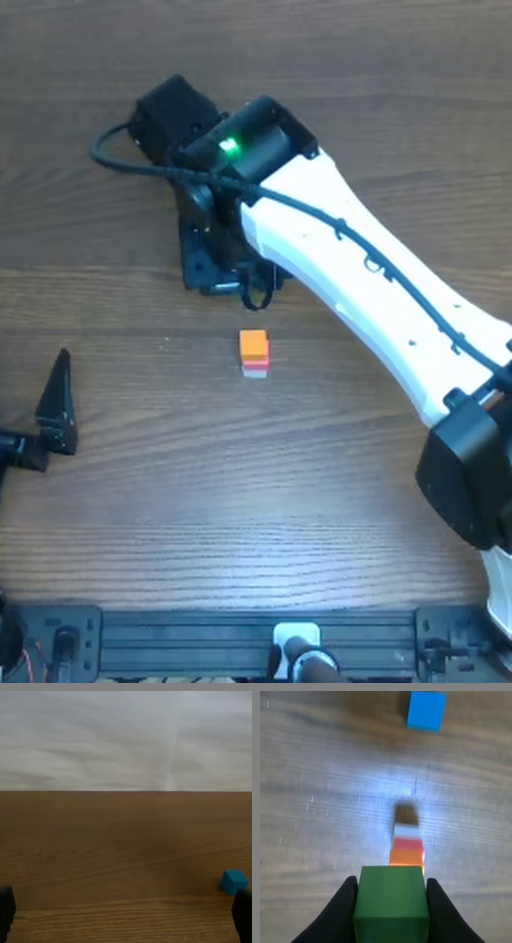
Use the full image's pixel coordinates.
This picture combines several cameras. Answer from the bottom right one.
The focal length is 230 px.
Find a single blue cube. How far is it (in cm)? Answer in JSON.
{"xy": [425, 711], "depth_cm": 17.3}
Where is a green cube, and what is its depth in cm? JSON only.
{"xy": [390, 900], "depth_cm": 7.8}
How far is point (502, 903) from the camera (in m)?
0.272
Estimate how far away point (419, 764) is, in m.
0.212
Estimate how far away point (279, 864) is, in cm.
25.4
